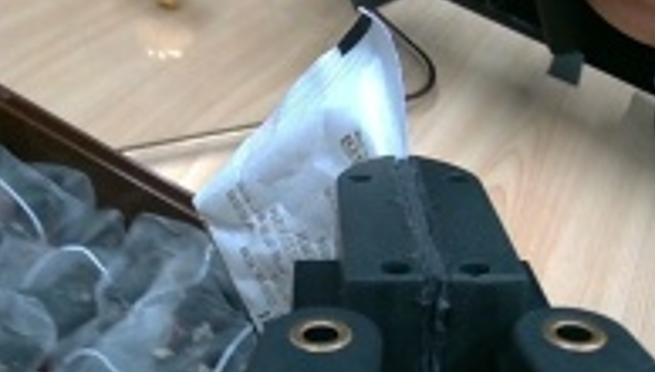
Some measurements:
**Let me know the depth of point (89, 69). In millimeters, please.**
Looks like 368 mm.

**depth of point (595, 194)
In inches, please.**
Point (595, 194) sits about 15 in away.

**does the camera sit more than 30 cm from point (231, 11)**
yes

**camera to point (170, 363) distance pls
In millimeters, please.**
Depth: 191 mm.

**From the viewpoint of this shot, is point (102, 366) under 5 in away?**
no

